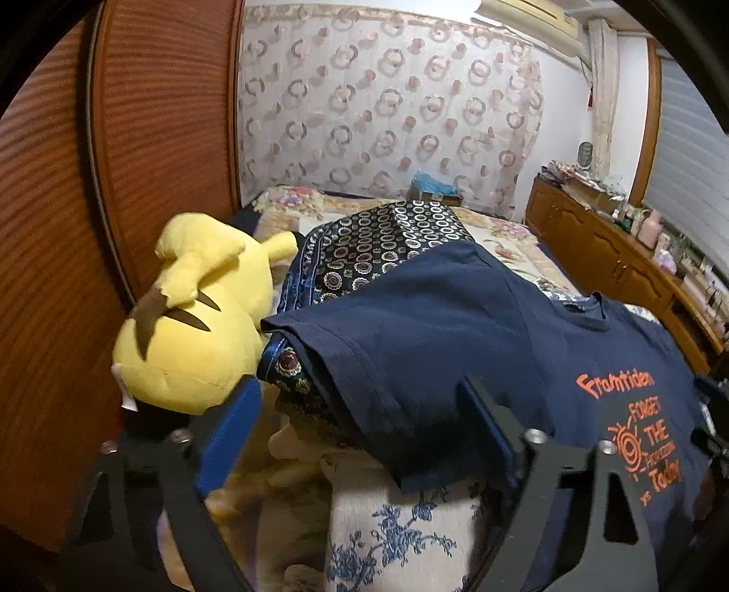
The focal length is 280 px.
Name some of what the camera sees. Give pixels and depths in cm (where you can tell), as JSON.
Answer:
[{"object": "yellow plush toy", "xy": [196, 319], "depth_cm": 35.7}, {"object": "wooden sideboard", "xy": [615, 260]}, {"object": "folded patterned dark cloth", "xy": [378, 242], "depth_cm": 27.1}]

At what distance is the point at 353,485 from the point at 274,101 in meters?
2.10

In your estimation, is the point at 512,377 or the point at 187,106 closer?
the point at 512,377

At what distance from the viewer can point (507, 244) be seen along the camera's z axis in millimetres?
1101

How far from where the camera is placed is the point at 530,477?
0.06 metres

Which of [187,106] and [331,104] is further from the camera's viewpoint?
[331,104]

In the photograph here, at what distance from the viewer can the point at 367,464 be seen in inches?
6.77

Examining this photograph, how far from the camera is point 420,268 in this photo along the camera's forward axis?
0.707 ft

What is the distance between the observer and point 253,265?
1.686 feet

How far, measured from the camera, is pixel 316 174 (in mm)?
1848

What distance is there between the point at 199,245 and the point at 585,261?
75.77 inches

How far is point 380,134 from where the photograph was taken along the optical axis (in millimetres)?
1663

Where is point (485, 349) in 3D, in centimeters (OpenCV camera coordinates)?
(7.6, 2.5, 15.7)

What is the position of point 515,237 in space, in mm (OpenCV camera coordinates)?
(776, -345, 1205)

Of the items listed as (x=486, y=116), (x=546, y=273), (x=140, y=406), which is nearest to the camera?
(x=140, y=406)

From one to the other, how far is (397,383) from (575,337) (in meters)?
0.29

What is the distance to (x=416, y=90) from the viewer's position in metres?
1.46

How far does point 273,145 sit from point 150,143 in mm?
1460
